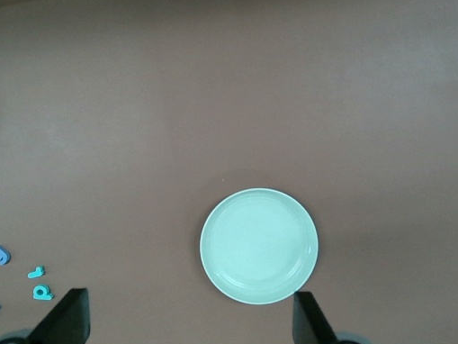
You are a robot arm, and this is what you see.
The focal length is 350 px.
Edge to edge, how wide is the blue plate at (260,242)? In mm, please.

Width-wise, the blue plate at (260,242) comes in at 198 millimeters.

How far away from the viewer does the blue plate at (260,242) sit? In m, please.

The range from the camera to the blue plate at (260,242) is 0.600 meters.

